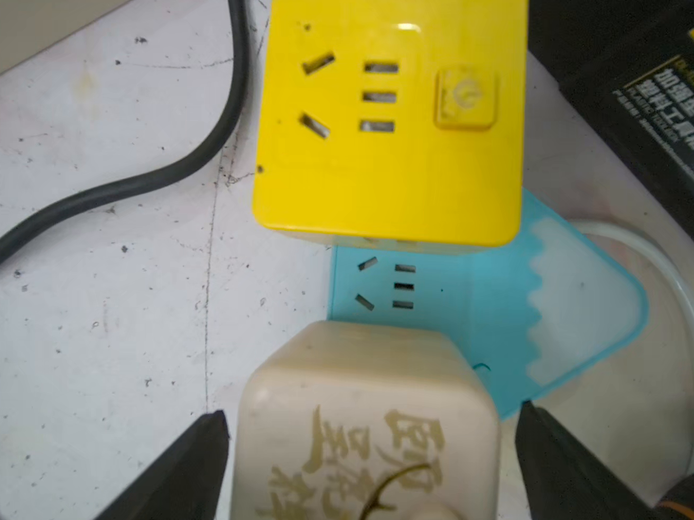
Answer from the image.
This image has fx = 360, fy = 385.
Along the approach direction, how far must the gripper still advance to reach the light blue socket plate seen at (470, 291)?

4.4cm ahead.

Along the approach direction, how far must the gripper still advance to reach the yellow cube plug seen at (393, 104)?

1.9cm ahead.

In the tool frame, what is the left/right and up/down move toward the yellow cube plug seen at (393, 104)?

Move the gripper 0.5cm right and 7.6cm up.

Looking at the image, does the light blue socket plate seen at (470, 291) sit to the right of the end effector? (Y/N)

Y

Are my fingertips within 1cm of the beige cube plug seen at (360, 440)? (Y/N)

N

